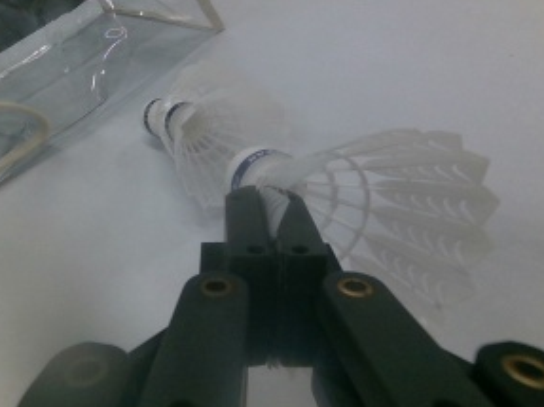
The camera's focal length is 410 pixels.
Question: From the camera, how far is point (476, 228)? Report lengths in millimetres.
Answer: roughly 144mm

Question: Which one is more in the foreground, point (133, 103) or the blue-banded cork located at (258, 163)?
Answer: the blue-banded cork located at (258, 163)

Question: In this picture, how far from the camera is point (124, 337)? Report lengths in millimetres.
Answer: roughly 175mm

Question: Who's farther from the camera here, the bag located at (80, 74) or point (313, 125)?
Answer: the bag located at (80, 74)

Question: Can you measure the blue-banded cork located at (258, 163) to the bag located at (80, 74)? Report lengths in millimetres.
Answer: roughly 297mm

